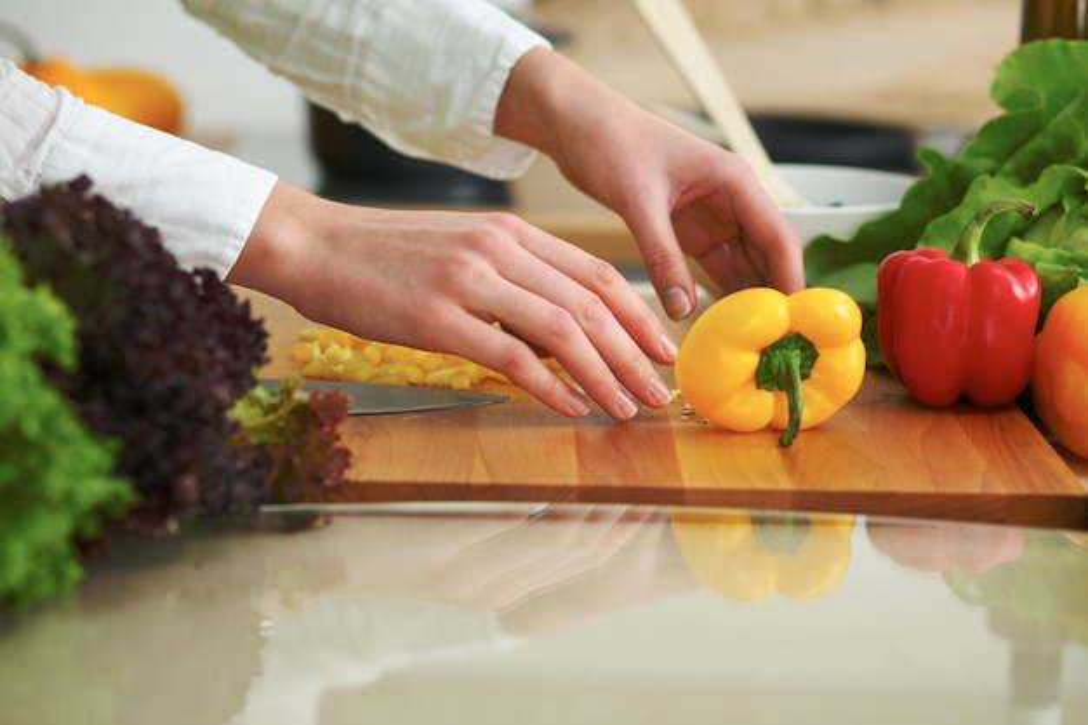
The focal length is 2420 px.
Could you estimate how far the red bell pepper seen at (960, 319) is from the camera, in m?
1.321
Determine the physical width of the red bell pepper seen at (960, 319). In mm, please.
88
